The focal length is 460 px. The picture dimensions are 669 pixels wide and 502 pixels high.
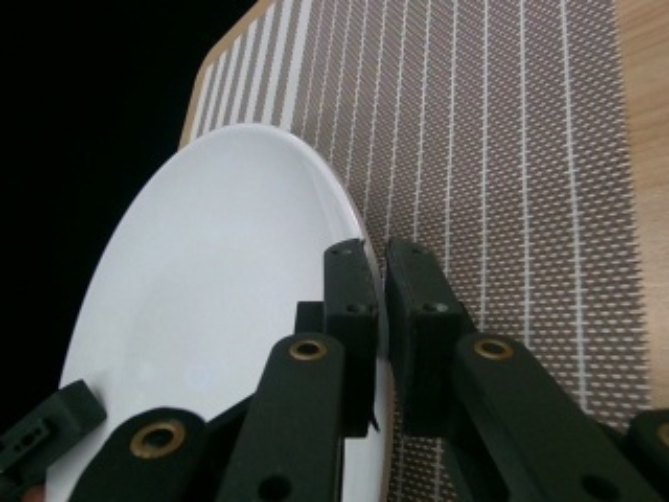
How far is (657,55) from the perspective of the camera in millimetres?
108

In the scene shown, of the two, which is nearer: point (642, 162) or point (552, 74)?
point (642, 162)

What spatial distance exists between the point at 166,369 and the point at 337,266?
0.467 feet

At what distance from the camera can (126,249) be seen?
0.228m

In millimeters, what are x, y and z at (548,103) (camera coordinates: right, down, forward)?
(60, -41, 126)

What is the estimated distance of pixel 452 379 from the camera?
0.070 m

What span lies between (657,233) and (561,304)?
25 mm

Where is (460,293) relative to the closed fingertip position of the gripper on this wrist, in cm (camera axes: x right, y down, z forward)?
(2.7, 0.6, 1.9)

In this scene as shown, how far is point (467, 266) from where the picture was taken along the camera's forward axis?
13.2cm

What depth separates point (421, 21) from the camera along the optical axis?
0.181m

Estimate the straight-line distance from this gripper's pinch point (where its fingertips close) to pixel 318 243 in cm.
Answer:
3.4

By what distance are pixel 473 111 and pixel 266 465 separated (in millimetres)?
130

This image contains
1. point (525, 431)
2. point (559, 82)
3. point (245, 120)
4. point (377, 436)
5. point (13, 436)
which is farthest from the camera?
point (245, 120)

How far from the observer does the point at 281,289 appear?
159 mm

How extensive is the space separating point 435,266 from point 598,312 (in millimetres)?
43

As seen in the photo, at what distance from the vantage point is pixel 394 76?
18.4 cm

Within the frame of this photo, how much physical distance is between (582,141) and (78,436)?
0.226m

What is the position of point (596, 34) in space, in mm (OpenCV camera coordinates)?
(71, -59, 121)

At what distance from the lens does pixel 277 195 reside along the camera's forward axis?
0.170 meters

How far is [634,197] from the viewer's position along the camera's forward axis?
0.103 metres

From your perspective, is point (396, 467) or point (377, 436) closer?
point (377, 436)

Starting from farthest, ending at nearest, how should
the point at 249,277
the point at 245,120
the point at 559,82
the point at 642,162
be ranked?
the point at 245,120
the point at 249,277
the point at 559,82
the point at 642,162

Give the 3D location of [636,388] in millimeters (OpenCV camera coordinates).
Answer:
(62, 28, 93)

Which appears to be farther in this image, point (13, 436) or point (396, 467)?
point (13, 436)

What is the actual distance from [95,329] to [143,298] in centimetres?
3.2

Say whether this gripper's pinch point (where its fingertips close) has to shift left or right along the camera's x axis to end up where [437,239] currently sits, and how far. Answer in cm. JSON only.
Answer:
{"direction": "right", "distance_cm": 2.3}

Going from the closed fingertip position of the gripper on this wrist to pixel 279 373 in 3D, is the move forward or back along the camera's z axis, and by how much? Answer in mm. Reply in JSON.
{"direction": "back", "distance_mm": 49}
